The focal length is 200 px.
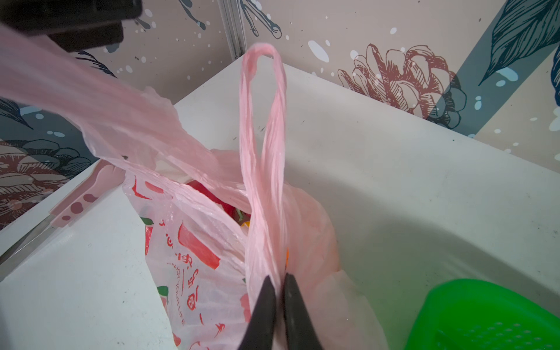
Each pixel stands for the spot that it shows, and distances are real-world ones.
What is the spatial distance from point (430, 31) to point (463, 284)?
1.215 feet

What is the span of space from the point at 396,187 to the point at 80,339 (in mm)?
500

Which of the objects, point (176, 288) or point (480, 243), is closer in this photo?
point (176, 288)

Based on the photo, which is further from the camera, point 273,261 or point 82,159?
point 82,159

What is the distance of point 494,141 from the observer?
14.68 inches

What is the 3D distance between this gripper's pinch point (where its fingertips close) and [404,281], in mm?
257

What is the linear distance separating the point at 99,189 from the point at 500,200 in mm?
674

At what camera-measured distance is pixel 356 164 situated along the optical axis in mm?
365

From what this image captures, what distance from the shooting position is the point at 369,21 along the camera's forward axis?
1.252ft

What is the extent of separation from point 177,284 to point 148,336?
83 millimetres

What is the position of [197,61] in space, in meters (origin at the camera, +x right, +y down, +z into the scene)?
(-0.232, -0.294, 0.560)

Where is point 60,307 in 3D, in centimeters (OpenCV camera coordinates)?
(-30.8, 17.8, 27.6)

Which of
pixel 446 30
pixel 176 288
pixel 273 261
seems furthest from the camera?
pixel 446 30

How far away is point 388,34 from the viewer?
14.81 inches

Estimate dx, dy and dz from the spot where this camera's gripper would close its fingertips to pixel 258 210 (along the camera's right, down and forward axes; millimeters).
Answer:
(-10, -32, 6)

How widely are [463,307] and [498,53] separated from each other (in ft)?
1.179

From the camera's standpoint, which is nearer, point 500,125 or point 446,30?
point 446,30

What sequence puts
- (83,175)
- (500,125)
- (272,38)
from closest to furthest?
(500,125), (83,175), (272,38)

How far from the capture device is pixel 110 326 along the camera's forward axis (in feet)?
0.854

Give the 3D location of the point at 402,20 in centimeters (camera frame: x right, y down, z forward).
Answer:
(22.1, -25.3, 35.1)

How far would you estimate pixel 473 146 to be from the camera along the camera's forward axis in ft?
1.209

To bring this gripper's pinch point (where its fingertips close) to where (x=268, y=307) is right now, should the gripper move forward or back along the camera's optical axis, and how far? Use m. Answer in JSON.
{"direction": "back", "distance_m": 0.023}

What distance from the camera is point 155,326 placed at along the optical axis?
0.257 m

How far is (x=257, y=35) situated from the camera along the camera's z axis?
56.8 cm

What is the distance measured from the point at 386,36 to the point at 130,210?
1.850 feet

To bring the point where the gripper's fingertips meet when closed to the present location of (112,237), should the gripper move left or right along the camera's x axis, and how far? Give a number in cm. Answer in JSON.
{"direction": "left", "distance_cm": 27.4}

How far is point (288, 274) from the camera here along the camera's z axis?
0.090 metres
